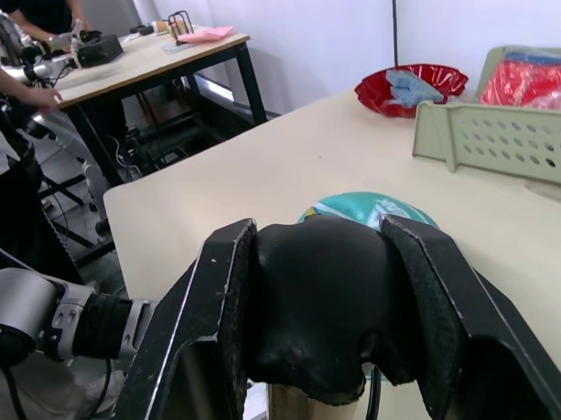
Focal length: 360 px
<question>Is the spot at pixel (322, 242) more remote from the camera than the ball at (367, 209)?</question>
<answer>no</answer>
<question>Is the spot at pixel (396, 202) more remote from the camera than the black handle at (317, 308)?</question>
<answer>yes</answer>
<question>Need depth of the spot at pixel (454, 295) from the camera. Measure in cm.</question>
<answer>~6.1 centimeters</answer>
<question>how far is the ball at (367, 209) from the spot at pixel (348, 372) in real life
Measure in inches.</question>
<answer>~10.4 inches</answer>
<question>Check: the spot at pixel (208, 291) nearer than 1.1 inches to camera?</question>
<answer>no</answer>
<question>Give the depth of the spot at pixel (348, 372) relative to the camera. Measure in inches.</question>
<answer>~2.5 inches</answer>
